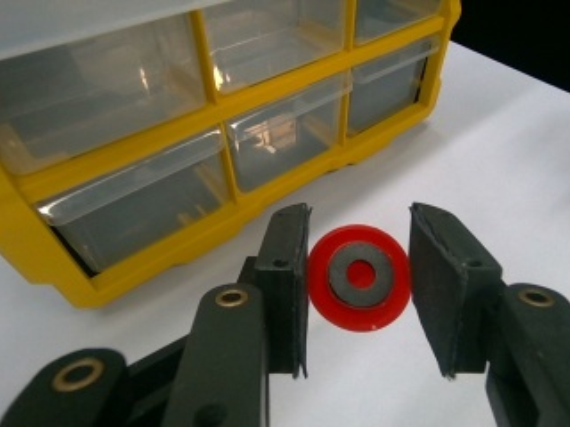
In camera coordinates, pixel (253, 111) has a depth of 27.7 centimetres.
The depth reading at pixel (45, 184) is 21.6 centimetres.
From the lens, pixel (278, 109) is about 28.6 centimetres away.
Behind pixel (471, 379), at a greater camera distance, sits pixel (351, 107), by 10.9 centimetres.
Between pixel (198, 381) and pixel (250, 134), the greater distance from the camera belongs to pixel (250, 134).
